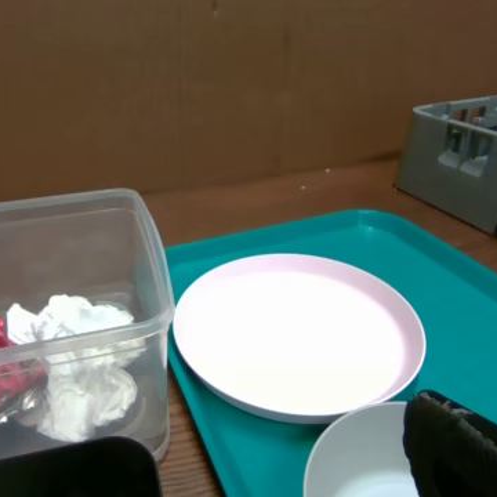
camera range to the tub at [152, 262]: 26.9 cm
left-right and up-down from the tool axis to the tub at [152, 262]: left: 2.4 cm / down: 5.3 cm
